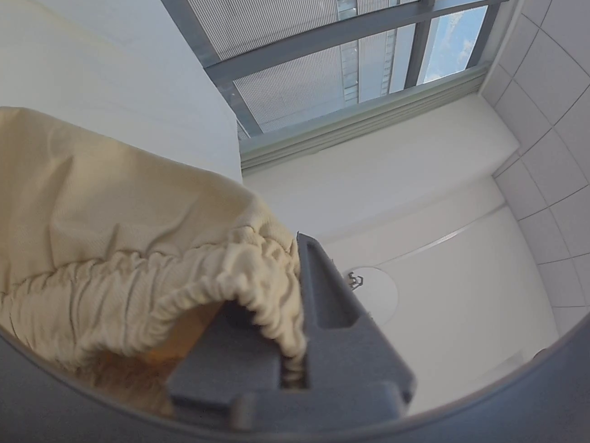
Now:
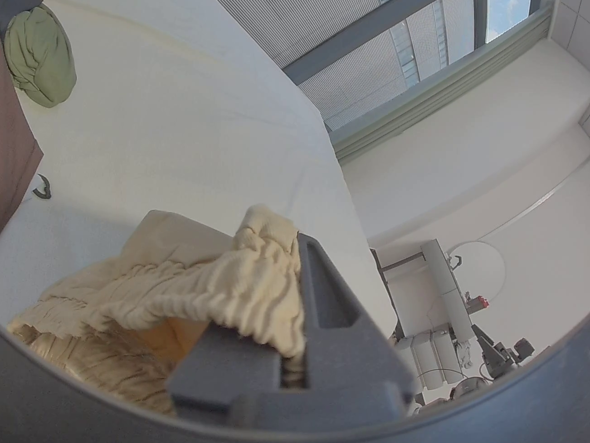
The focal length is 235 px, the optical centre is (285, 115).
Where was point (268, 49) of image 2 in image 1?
[195, 43]
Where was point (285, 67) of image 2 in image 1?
[214, 64]
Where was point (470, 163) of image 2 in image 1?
[375, 194]
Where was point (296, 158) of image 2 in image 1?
[180, 159]
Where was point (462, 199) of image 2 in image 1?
[363, 226]
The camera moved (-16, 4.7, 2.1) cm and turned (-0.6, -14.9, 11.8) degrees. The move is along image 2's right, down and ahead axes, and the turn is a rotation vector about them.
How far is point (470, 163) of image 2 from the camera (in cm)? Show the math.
In image 1: (375, 194)
Lens distortion: too large to triangulate
Depth: about 163.6 cm
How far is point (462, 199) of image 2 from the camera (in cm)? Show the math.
In image 1: (363, 226)
Lens distortion: too large to triangulate
Depth: about 173.6 cm
